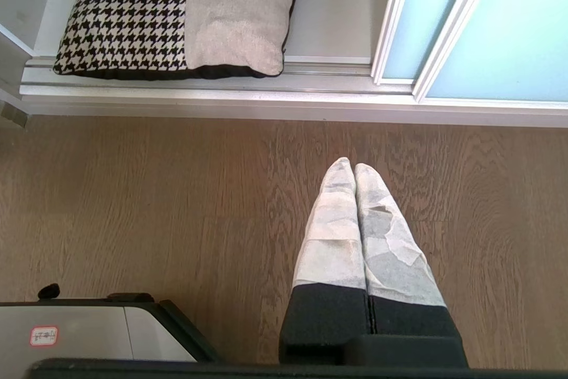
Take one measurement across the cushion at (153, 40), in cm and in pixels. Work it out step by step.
Actual size ≈ 42.7 cm
Edge pixels: (60, 40), (286, 40)
Size in pixels = 286 - 60 = 226 px
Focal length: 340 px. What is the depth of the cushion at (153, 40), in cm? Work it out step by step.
Distance from the camera = focal length · actual size / size in pixels = 340 · 42.7 / 226 = 64.2 cm
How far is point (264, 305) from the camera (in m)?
0.69
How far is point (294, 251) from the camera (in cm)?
72.3
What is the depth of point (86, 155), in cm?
76.8
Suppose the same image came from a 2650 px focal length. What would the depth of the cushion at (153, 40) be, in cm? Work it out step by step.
Distance from the camera = focal length · actual size / size in pixels = 2650 · 42.7 / 226 = 500.7 cm
